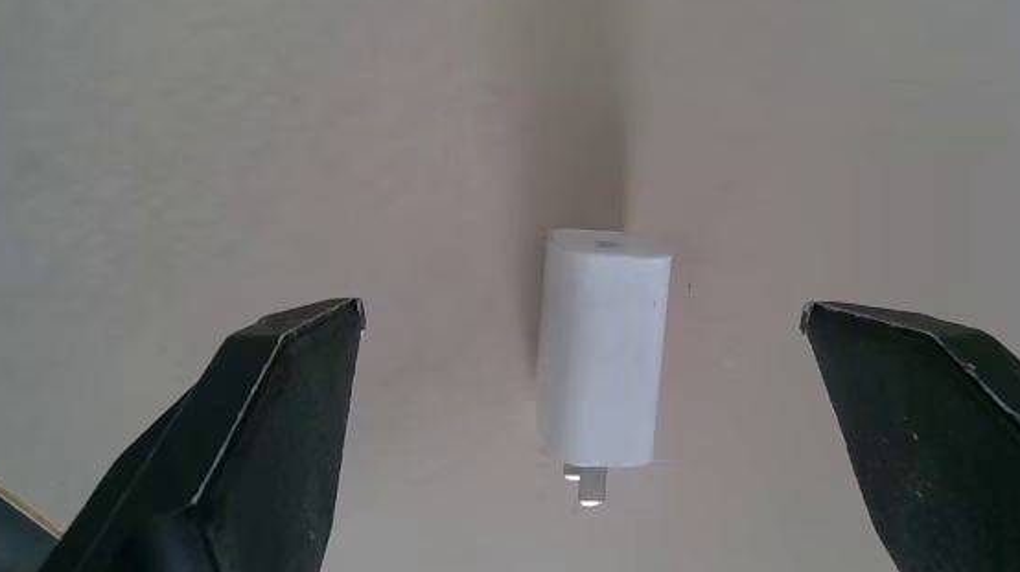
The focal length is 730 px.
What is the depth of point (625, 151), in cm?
17.6
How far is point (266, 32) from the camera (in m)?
0.16
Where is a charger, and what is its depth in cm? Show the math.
Location: (604, 346)
Opposite edges: (537, 364), (660, 374)
Size in pixels = √((660 - 537)² + (374 - 364)²) = 123 px
True size ≈ 2.7 cm
Distance from the camera = focal length · true size / size in pixels = 730 · 2.7 / 123 = 16.0 cm
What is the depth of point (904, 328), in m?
0.08
